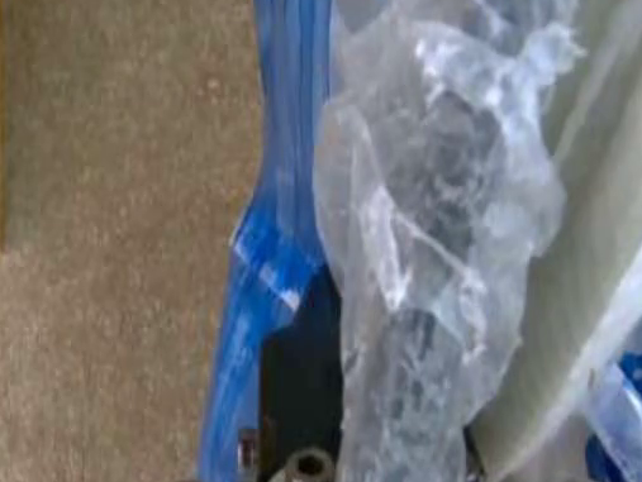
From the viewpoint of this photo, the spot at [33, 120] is 42.4 cm away.
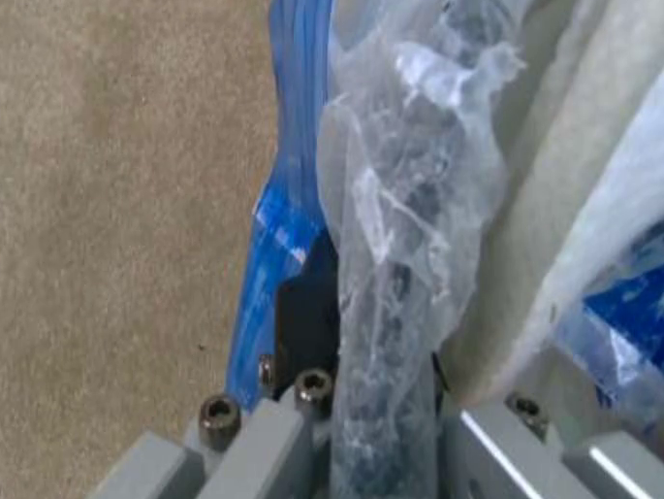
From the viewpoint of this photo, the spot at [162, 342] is 38.0 cm away.
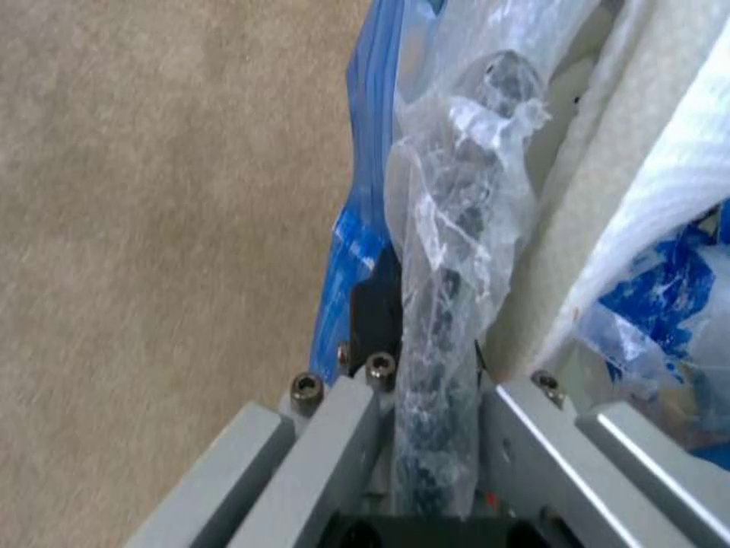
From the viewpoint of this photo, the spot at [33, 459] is 34.2 cm away.
